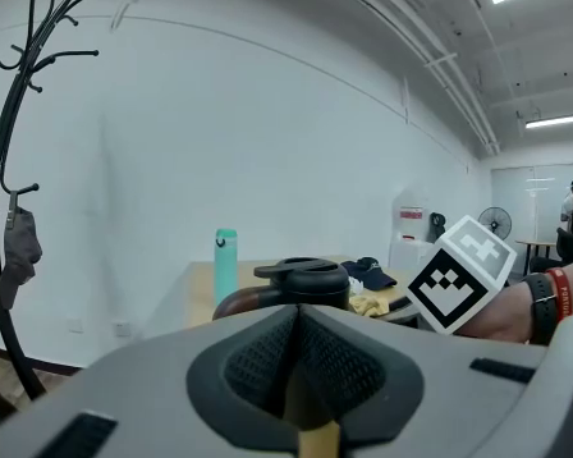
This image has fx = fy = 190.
Input: Estimate the distance between the camera and pixel [122, 192].
Output: 0.82m
Input: Pixel [383, 54] — depth?
Output: 1.64m
Input: Straight-line distance, pixel [265, 221] to pixel [383, 54]?
Output: 2.47m
Input: Camera distance of pixel [313, 213]?
Output: 1.37m
Input: How far is pixel [234, 210] from where the picture was taken?
Output: 1.11m
Input: Compute the depth of pixel [421, 79] in camera coordinates.
Output: 2.08m
Input: Identify the one closer to the camera: pixel [320, 363] or pixel [265, 221].
Output: pixel [320, 363]
